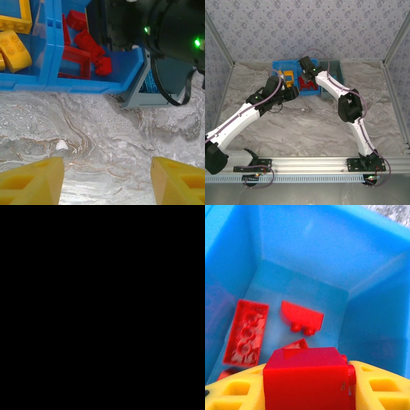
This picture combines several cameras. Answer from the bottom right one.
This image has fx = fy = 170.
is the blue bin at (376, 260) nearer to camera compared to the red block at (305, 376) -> no
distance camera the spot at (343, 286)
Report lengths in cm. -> about 21.7 centimetres
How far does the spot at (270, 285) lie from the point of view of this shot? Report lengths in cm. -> about 20.6 centimetres
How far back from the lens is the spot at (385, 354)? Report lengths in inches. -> about 4.8 inches
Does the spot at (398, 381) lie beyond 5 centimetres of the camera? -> yes
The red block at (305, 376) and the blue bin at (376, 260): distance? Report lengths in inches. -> about 5.1 inches
